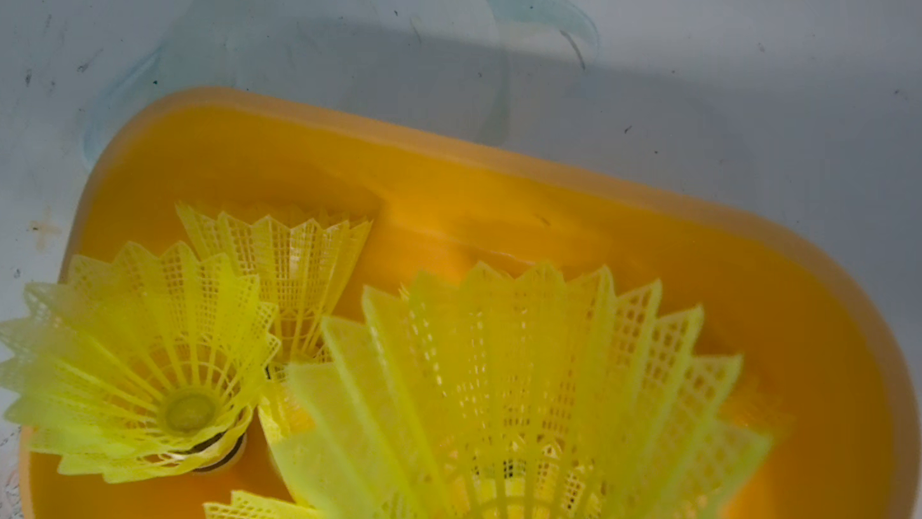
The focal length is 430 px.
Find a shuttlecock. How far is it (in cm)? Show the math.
Position in the image: (141, 345)
Edge pixels: (124, 248), (141, 478)
Span in the image = sqrt((141 - 124)^2 + (478 - 248)^2) = 231 px
True span ≈ 6.7 cm
Distance from the camera = focal length * true span / span in the image = 430 * 6.7 / 231 = 12.5 cm
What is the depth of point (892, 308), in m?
0.149
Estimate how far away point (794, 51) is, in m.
0.161
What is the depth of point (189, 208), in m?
0.139
